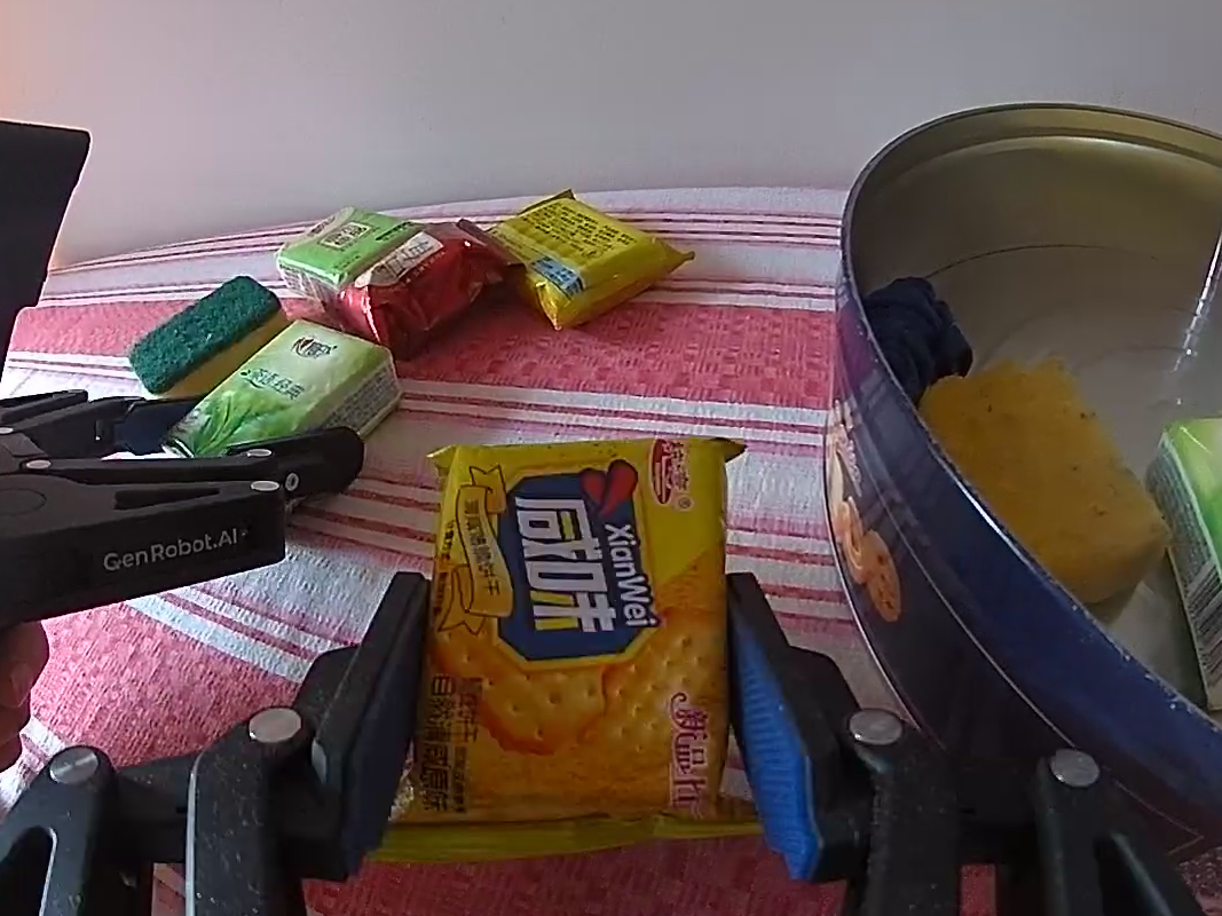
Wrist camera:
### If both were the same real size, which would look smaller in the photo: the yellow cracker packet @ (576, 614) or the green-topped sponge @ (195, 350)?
the green-topped sponge

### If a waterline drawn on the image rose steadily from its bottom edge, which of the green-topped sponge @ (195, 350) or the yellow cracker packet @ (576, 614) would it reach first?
the yellow cracker packet

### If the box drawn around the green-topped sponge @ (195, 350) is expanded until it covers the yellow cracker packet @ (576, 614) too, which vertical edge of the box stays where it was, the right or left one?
left

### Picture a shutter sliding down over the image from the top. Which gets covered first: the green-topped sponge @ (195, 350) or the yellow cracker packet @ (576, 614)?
the green-topped sponge

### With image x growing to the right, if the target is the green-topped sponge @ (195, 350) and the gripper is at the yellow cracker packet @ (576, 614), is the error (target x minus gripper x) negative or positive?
negative

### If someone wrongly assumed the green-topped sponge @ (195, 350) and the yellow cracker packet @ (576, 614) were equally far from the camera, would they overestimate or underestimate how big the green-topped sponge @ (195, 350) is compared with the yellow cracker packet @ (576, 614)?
underestimate

